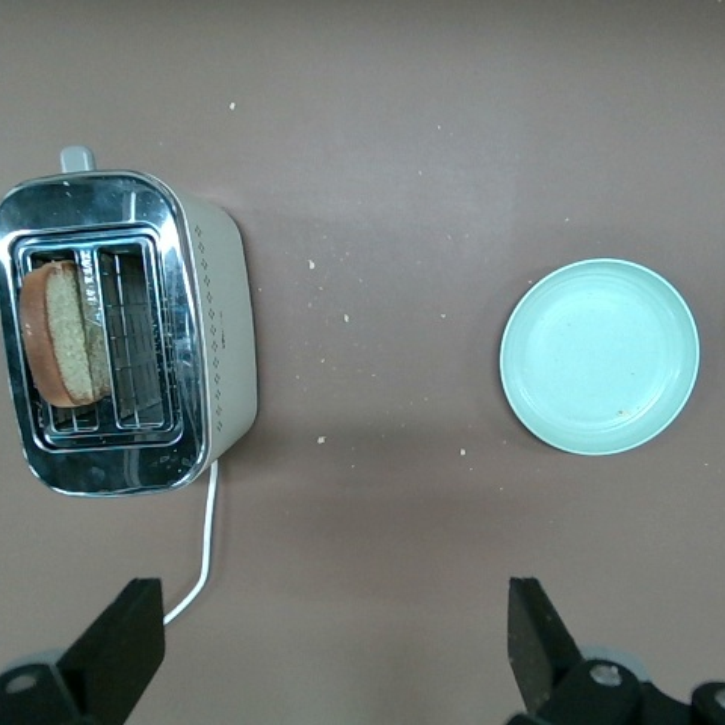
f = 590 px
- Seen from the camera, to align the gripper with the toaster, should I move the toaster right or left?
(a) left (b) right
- b
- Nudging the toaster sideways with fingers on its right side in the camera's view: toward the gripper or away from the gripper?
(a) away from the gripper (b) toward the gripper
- a
